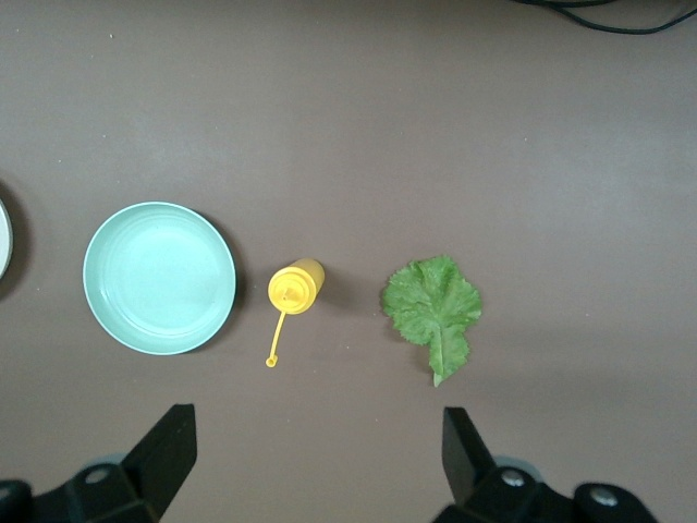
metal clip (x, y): no metal clip in view
pixel <73, 438> camera distance: 59.3cm
measured distance pixel <415, 351> to pixel <95, 98>: 53.5cm
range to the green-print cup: not in the image
straight-line distance pixel <49, 57> to the crinkled green lettuce leaf at <435, 306>: 59.3cm
